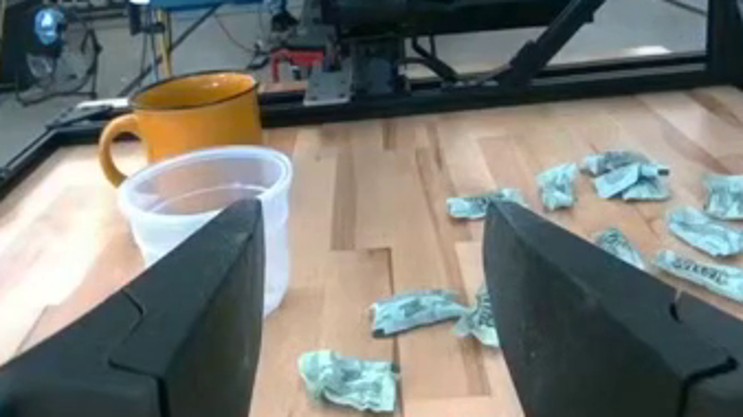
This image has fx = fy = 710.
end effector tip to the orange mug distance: 35.0 centimetres
